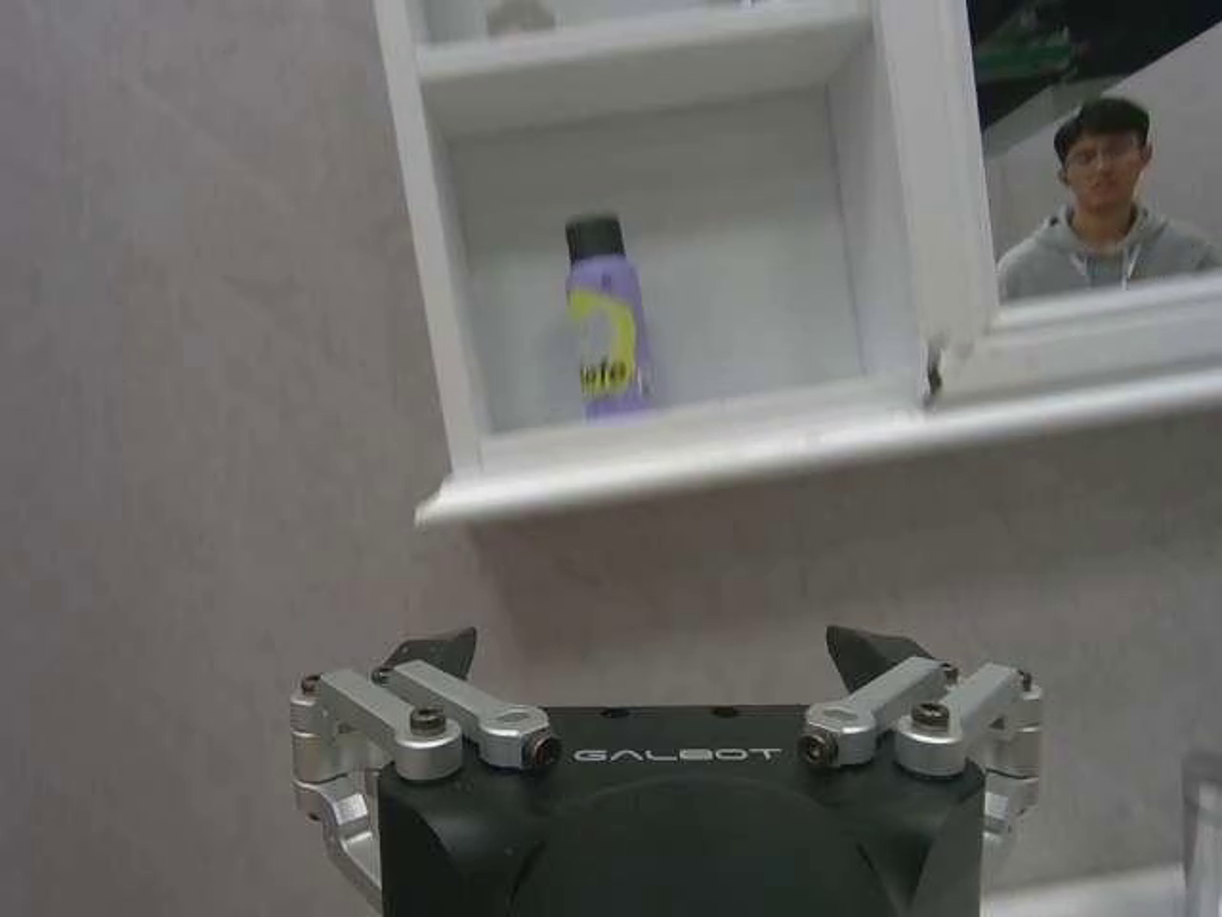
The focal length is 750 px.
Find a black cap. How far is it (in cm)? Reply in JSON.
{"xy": [592, 237], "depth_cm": 44.5}
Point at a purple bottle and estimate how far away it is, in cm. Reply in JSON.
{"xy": [604, 285], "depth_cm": 44.1}
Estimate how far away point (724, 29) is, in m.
0.428
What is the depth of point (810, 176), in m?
0.526
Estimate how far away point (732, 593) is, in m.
0.547
